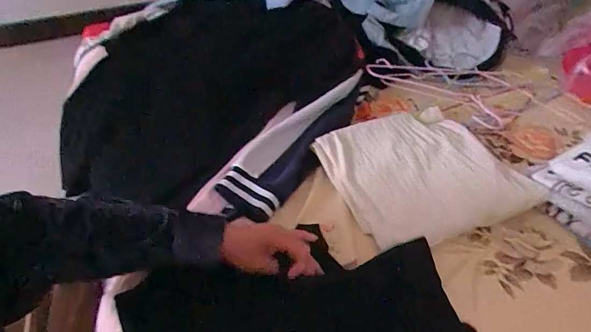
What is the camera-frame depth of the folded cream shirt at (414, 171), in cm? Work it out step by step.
Edge pixels: (312, 144), (546, 198)
Actual size across the view: about 38.5 cm
Apparent size = sqrt((546 - 312)^2 + (198 - 144)^2) = 240 px
Focal length: about 360 px
Depth = focal length * actual size / apparent size = 360 * 38.5 / 240 = 57.8 cm
